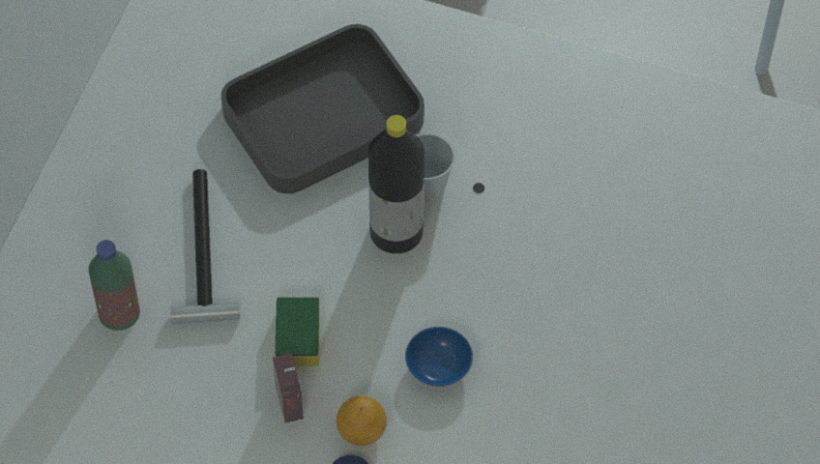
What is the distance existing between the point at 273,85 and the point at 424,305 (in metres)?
0.503

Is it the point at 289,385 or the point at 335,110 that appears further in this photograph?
the point at 335,110

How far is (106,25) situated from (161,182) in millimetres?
1082

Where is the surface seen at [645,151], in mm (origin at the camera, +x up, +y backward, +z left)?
(136, -3794, -396)

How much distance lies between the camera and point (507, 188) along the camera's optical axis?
3.753 meters

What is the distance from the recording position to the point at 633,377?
3.566 m

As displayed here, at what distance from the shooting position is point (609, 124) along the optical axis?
12.541 feet

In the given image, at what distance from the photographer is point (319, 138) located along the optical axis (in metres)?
3.800

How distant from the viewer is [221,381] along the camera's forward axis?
11.673 feet

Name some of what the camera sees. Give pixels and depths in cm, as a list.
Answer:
- bowl (438, 356): 357.9 cm
- box (287, 388): 345.1 cm

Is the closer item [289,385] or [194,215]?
[289,385]

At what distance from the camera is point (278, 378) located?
11.351 feet

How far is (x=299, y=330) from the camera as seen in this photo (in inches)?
140.20

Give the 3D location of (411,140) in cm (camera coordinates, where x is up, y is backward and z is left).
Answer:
(14.1, -347.5, -0.2)

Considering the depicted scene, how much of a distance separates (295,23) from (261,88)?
5.93 inches

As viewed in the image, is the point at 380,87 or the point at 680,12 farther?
the point at 680,12

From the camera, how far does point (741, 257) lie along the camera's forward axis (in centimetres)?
368.4

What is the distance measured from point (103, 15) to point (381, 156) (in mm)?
1462
